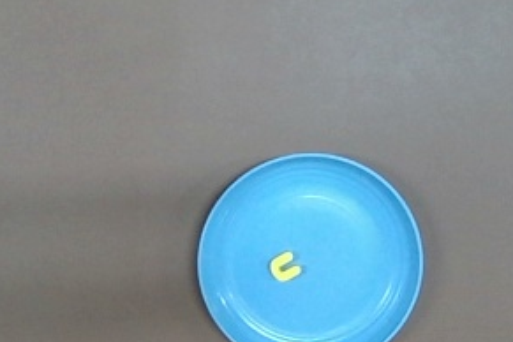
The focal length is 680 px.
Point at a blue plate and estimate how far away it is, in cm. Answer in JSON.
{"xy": [312, 249], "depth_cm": 61.7}
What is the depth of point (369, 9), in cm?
58.9
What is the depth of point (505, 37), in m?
0.587
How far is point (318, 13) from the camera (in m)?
0.591
